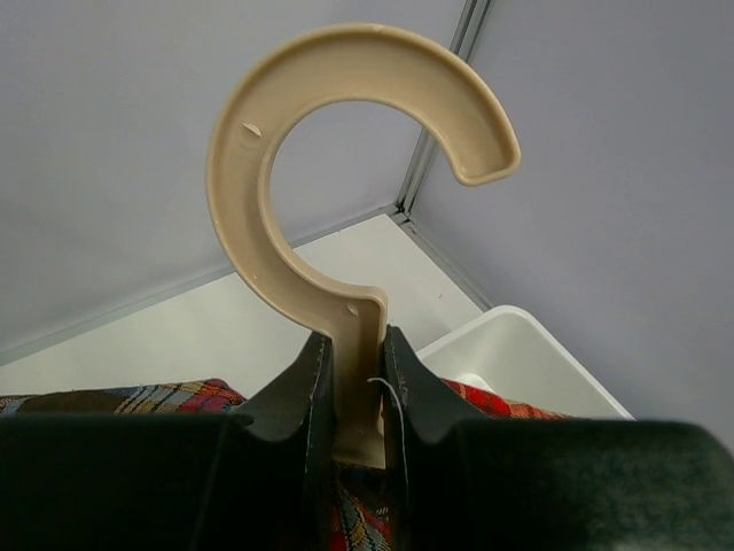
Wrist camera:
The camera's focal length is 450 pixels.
Q1. Which has the larger depth value, point (493, 260) or point (457, 342)?
A1. point (493, 260)

Q2. What distance is point (337, 287) from the camera at? Measure in cm.
A2. about 12.3 centimetres

Q3. Which sits closer to the camera, point (188, 377) or point (565, 264), in this frame?
A3. point (188, 377)

